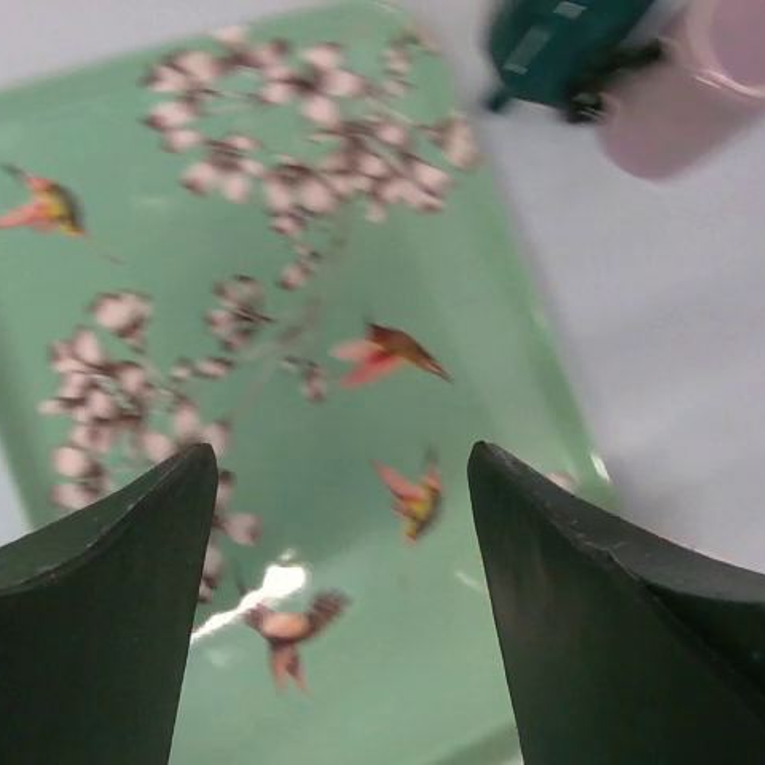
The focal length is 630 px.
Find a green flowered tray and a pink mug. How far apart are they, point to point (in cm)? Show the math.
Green flowered tray: at (235, 239), depth ≈ 36.1 cm
Pink mug: at (738, 54), depth ≈ 33.2 cm
Difference across the image ≈ 29.2 cm
Depth difference = 36.1 - 33.2 = 2.9 cm
Total distance = √(difference across the image² + depth difference²) = √(29.2² + 2.9²) = 29.3 cm
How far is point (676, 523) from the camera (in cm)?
38.9
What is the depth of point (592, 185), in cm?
40.5
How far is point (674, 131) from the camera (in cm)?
36.6
